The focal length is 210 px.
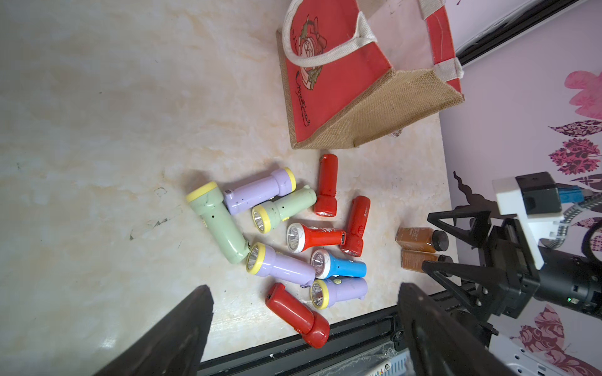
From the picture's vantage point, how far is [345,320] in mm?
430

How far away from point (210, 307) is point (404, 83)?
33.8 cm

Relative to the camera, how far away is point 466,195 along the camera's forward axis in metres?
0.76

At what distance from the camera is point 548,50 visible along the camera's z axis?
2.023 ft

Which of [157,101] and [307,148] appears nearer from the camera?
[157,101]

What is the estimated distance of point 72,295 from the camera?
9.77 inches

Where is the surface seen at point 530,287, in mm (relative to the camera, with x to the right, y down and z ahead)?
(236, 104, 217)

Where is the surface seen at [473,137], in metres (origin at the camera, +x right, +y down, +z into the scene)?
(0.615, -0.148, 0.758)

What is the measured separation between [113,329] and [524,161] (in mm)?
1012

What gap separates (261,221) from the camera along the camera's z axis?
352 millimetres

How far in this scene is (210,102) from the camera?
1.196 feet

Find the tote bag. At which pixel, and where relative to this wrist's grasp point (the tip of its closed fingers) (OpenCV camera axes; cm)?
(342, 84), offset (5.6, -18.1, 20.8)

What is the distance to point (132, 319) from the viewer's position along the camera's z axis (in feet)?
0.89

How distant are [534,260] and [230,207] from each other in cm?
37.9

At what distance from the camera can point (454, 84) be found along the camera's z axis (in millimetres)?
337

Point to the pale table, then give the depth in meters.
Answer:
(97, 129), 0.283 meters

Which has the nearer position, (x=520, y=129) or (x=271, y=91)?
(x=271, y=91)

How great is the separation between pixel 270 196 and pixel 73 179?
0.25 meters
